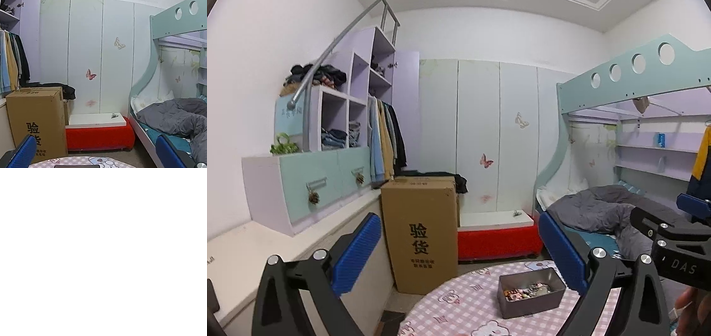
> Tell me the distance from the viewpoint to the point at column 9, row 25. Give it in feet. A rough figure will do.
5
> Give me the depth of the point at column 6, row 89. Give it in feet. A rough figure will do.
4
> distance camera the point at column 153, row 166
Give it in feet. A rough figure will do.
4
> How far does the point at column 14, row 41 sit from the point at column 156, row 66? Give it in feet. A rough figure will do.
5
